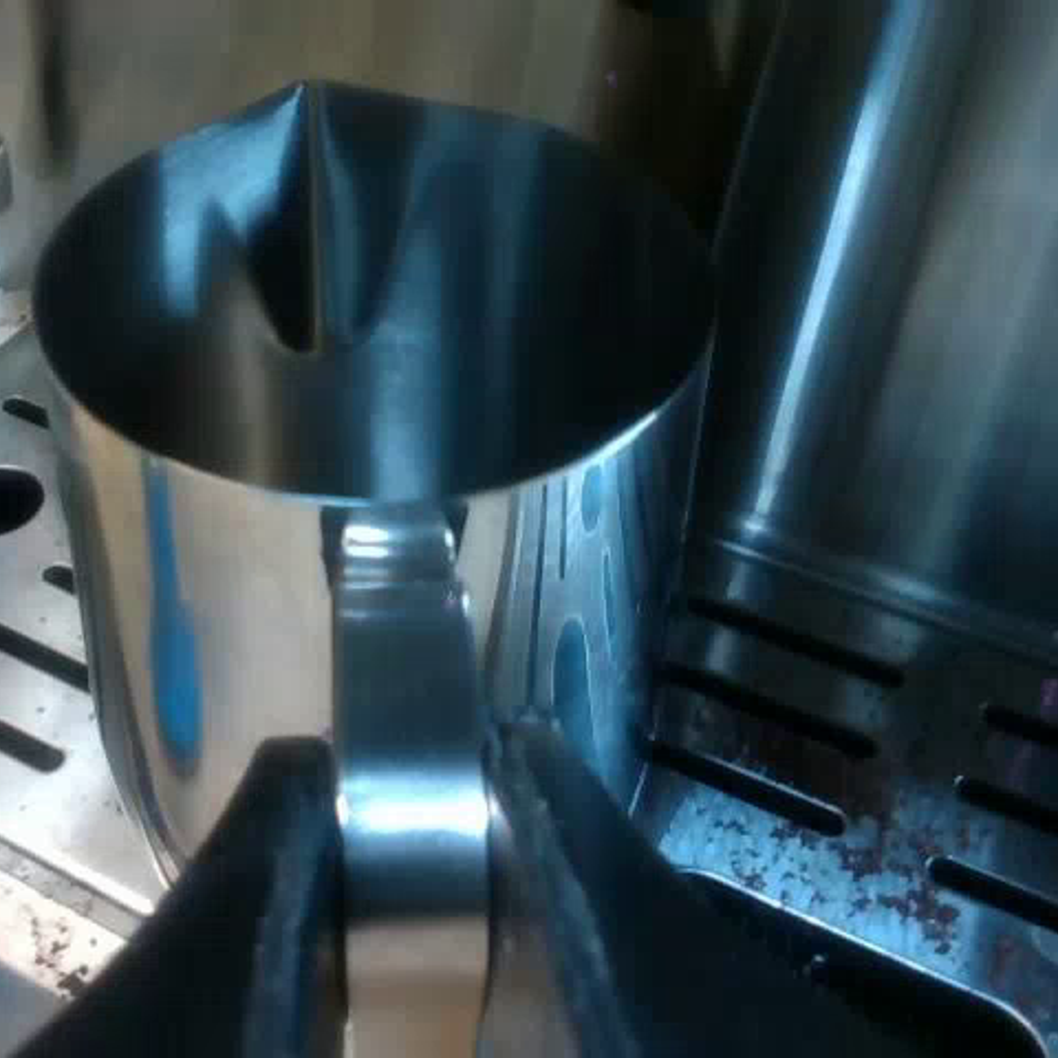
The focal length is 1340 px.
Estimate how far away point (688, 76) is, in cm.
20.2
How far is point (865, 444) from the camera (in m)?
0.223
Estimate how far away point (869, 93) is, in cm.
19.1
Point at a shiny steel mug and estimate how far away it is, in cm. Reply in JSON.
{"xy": [373, 340], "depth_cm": 22.3}
